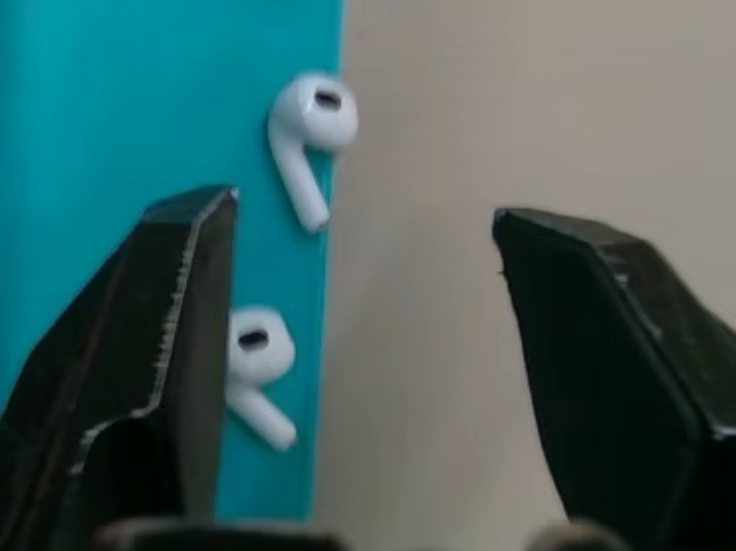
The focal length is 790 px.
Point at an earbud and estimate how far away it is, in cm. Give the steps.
Location: (314, 111)
Edges: (290, 195), (328, 76)
Size in pixels = √((328 - 290)² + (195 - 76)²) = 125 px
True size ≈ 2.5 cm
Distance from the camera = focal length × true size / size in pixels = 790 × 2.5 / 125 = 15.8 cm
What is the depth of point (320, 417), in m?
0.158
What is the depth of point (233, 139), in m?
0.159
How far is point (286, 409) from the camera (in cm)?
15.9
